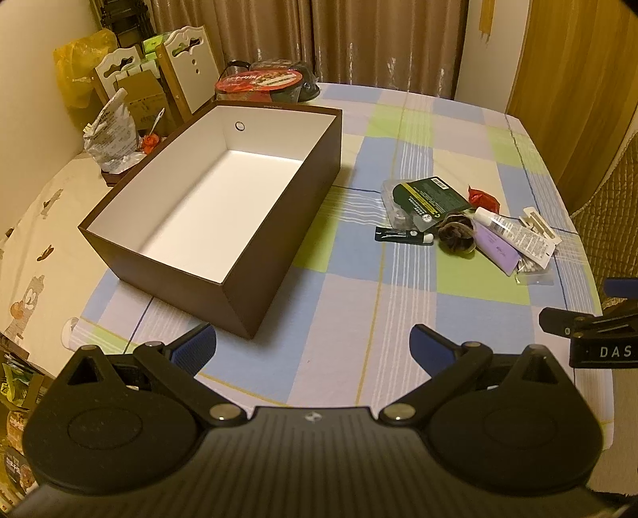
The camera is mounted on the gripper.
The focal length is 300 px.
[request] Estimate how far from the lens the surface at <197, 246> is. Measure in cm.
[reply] 41.5 cm
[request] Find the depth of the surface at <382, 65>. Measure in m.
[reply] 1.288 m
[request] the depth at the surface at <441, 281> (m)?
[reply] 0.363 m
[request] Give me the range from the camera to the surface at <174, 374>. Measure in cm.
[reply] 7.7 cm
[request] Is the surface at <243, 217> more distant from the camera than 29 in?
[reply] no
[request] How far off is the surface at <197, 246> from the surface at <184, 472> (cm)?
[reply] 40.7 cm
